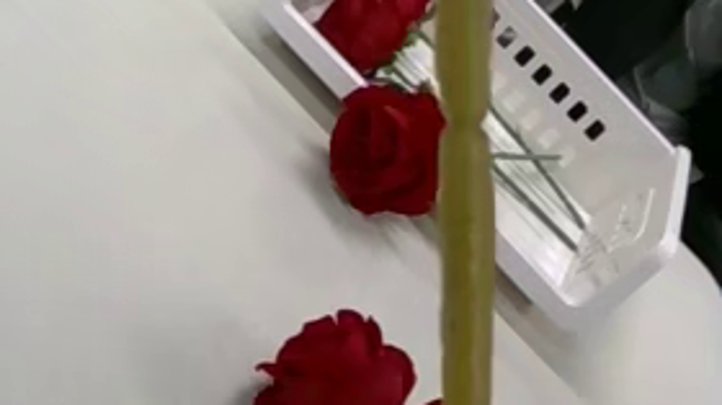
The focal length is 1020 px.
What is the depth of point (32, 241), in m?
0.49
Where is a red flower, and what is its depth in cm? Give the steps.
Position in the image: (377, 150)
Edges: (379, 213), (392, 88)
Apparent span = sqrt((392 - 379)**2 + (213 - 88)**2) = 126 px
Actual span ~ 8.9 cm
Depth = focal length * actual span / apparent span = 1020 * 8.9 / 126 = 72.0 cm
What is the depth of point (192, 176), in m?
0.61
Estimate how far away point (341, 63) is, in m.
0.77
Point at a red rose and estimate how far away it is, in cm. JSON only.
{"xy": [336, 385], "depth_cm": 49.0}
